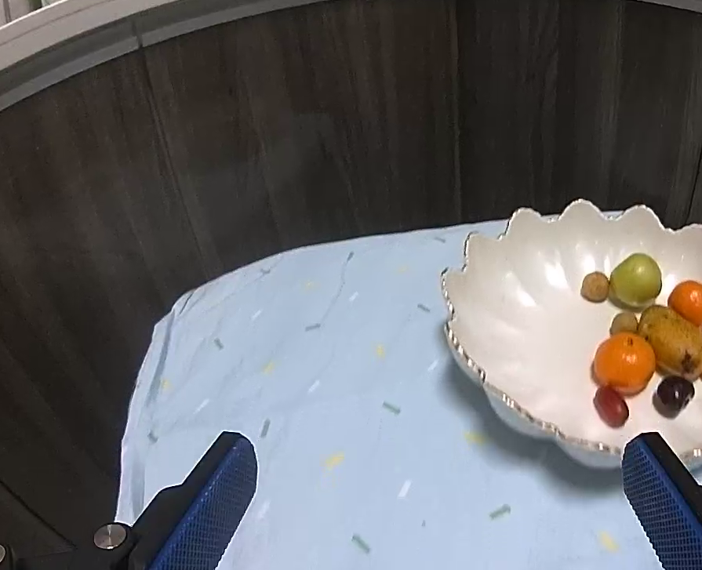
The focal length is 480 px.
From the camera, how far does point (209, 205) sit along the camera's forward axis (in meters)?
0.543

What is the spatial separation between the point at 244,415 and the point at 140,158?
0.293 m

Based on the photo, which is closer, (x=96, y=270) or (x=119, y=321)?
(x=96, y=270)

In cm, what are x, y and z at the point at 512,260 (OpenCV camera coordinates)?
(14.3, -2.2, 41.3)

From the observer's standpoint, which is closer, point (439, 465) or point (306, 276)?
point (439, 465)

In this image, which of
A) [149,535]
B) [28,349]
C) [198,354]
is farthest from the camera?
[28,349]

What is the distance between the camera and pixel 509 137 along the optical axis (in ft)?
2.143

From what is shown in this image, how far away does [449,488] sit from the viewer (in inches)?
11.46

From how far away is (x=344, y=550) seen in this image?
266mm

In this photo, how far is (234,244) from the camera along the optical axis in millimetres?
586

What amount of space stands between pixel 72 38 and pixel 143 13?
7.6 centimetres

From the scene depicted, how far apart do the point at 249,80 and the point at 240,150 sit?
0.082 meters

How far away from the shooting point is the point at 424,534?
26.7 centimetres

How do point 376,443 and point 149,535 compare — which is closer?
point 149,535

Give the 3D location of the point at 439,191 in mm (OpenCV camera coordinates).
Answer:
(143, -154, 771)

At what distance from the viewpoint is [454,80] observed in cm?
68.3

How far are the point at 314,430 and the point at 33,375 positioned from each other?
37.4 centimetres

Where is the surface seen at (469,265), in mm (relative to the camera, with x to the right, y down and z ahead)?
(97, -16, 386)

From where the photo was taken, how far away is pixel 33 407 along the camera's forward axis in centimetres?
48.2

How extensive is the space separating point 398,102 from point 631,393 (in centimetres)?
49.9

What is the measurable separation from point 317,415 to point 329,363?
54mm

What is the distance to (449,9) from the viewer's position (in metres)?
0.614

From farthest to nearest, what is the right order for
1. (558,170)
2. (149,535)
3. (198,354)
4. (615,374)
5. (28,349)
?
1. (558,170)
2. (28,349)
3. (198,354)
4. (615,374)
5. (149,535)
